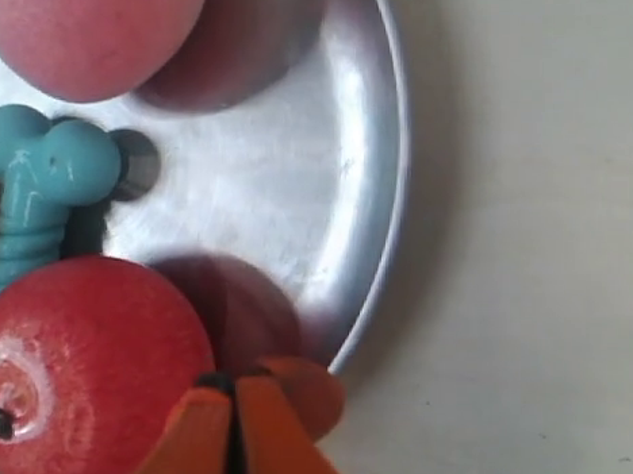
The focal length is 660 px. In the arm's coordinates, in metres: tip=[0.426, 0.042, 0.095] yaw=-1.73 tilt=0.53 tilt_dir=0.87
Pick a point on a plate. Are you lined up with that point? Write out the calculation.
Plate: at (261, 196)
Going straight down, the gripper lands at: (371, 322)
Error right in the image ~ -0.044 m
Error up in the image ~ 0.039 m
Image right, in the arm's axes = (cos(yaw), sin(yaw)) = (cos(-1.73), sin(-1.73)) = (-0.159, -0.987)
Image up, in the arm's axes = (-sin(yaw), cos(yaw)) = (0.987, -0.159)
Move = error right * image right + error up * image up = -0.044 * (-0.159, -0.987) + 0.039 * (0.987, -0.159) = (0.045, 0.037) m
New position = tip + move = (0.426, 0.042) + (0.045, 0.037) = (0.471, 0.079) m
Distance to move = sqrt(0.045**2 + 0.037**2) = 0.058 m
Lined up (within 0.02 m)? 0.058 >= 0.02, so no
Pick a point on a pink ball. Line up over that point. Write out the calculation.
Pink ball: at (84, 23)
Going straight down, the gripper lands at: (371, 322)
Error right in the image ~ -0.077 m
Error up in the image ~ 0.087 m
Image right, in the arm's axes = (cos(yaw), sin(yaw)) = (cos(-1.73), sin(-1.73)) = (-0.159, -0.987)
Image up, in the arm's axes = (-sin(yaw), cos(yaw)) = (0.987, -0.159)
Move = error right * image right + error up * image up = -0.077 * (-0.159, -0.987) + 0.087 * (0.987, -0.159) = (0.098, 0.062) m
New position = tip + move = (0.426, 0.042) + (0.098, 0.062) = (0.524, 0.104) m
Distance to move = sqrt(0.098**2 + 0.062**2) = 0.116 m
Already lined up (within 0.02 m)? 0.116 >= 0.02, so no
